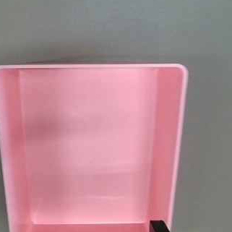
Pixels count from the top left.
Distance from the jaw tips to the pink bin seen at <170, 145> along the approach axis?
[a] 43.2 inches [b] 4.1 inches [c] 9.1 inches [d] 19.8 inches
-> [c]
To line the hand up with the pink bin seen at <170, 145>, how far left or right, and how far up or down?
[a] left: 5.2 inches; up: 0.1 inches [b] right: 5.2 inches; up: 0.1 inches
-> [b]
